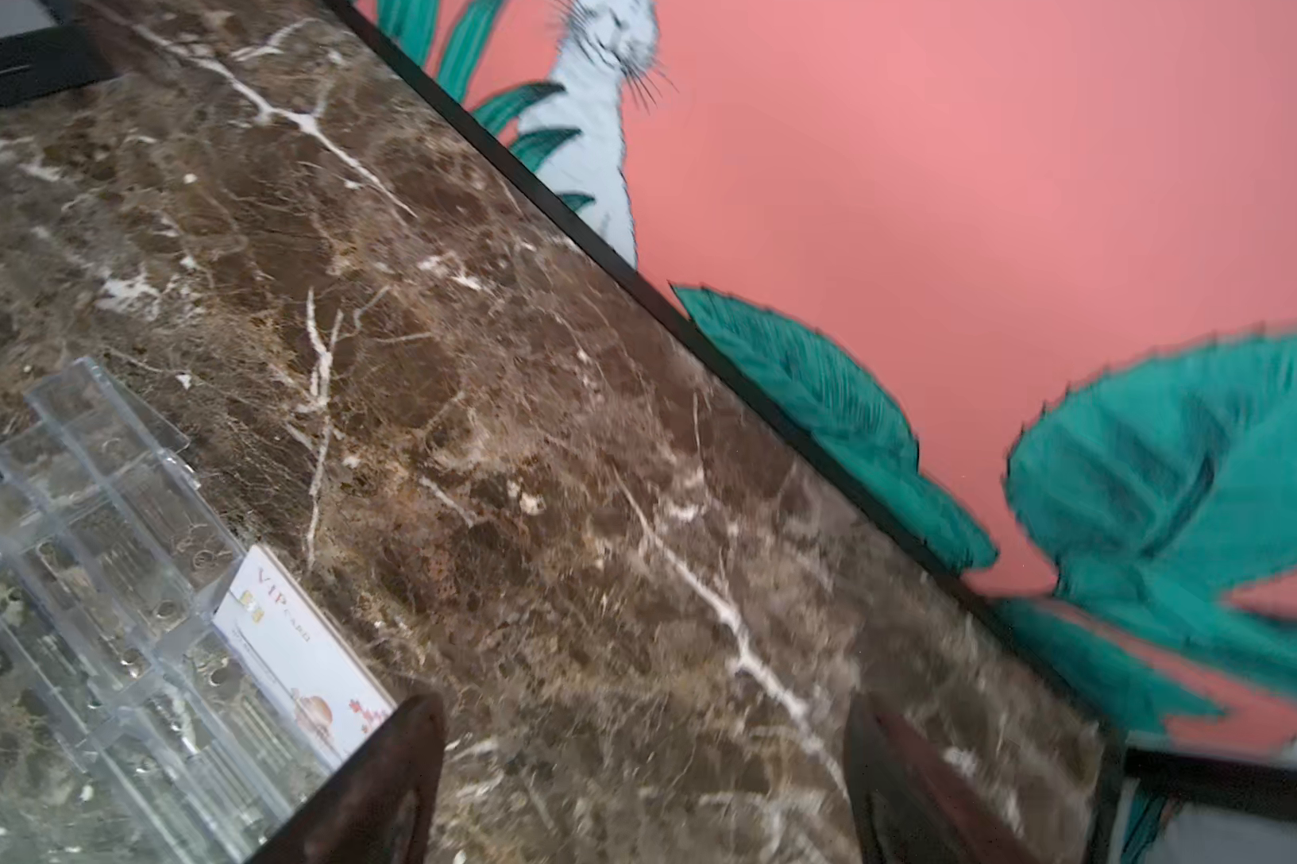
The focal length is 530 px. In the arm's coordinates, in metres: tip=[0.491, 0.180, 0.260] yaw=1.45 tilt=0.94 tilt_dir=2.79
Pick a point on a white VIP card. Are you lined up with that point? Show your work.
White VIP card: at (304, 668)
Going straight down, the gripper lands at: (507, 701)
Offset right in the picture ≈ -0.086 m
Offset up in the picture ≈ 0.013 m
Picture right, in the arm's axes = (cos(yaw), sin(yaw)) = (cos(1.45), sin(1.45)) = (0.121, 0.993)
Picture up, in the arm's axes = (-sin(yaw), cos(yaw)) = (-0.993, 0.121)
Move = offset right · picture right + offset up · picture up = -0.086 · (0.121, 0.993) + 0.013 · (-0.993, 0.121) = (-0.023, -0.084) m
Goal = tip + move = (0.491, 0.180) + (-0.023, -0.084) = (0.468, 0.096) m
Distance to move = √((-0.023)² + (-0.084)²) = 0.087 m
Lined up (within 0.02 m)? 0.087 ≥ 0.02, so no
